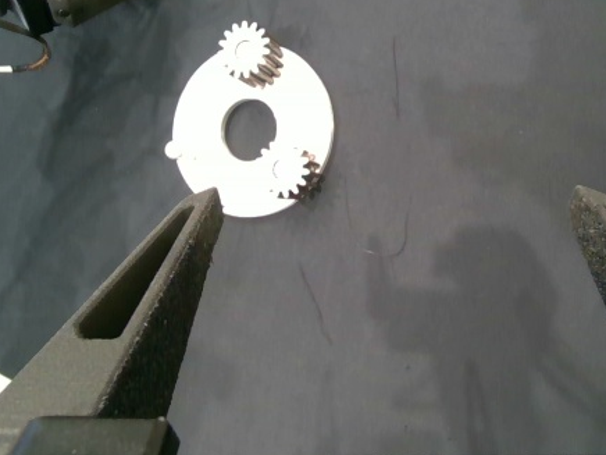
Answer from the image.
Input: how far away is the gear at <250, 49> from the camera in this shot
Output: 32.7 cm
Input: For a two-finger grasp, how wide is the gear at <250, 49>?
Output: 4.7 cm
